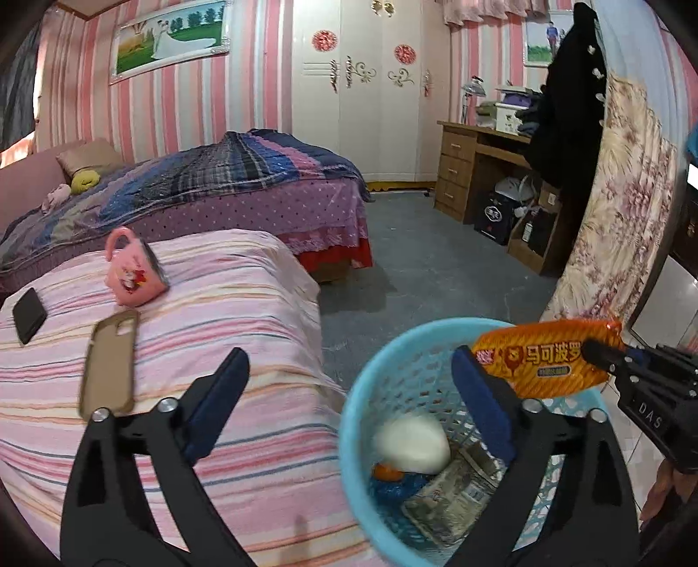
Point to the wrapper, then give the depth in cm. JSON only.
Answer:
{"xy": [545, 358], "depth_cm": 16.4}

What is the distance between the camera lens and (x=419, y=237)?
162.9 cm

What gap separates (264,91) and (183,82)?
2.838 feet

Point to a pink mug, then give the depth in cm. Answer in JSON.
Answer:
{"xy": [133, 270], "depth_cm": 24.0}

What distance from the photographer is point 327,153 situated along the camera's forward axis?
1.003m

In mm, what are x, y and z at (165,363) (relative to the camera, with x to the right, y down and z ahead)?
(-170, 80, 199)

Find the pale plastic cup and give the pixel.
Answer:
[412, 443]

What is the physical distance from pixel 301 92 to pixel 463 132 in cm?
127.9

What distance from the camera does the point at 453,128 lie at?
166.1cm

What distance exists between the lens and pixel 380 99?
1.986 meters

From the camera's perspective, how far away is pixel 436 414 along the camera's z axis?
30.7cm

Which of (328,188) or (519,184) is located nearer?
(328,188)

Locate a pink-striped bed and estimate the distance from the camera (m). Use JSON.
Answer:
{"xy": [218, 327], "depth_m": 0.240}

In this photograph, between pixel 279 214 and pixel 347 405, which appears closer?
pixel 347 405

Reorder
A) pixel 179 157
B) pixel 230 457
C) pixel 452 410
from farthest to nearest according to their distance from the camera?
1. pixel 179 157
2. pixel 452 410
3. pixel 230 457

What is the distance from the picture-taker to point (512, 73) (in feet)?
4.645

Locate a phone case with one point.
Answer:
[109, 362]

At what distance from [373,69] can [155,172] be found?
1911 mm

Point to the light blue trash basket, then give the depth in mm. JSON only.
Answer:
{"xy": [362, 393], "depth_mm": 184}

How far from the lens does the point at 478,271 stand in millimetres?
1310

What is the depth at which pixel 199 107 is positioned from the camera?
1941mm

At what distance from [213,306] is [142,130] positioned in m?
2.869

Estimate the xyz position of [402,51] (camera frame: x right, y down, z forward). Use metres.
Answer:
(0.489, -2.049, 1.770)
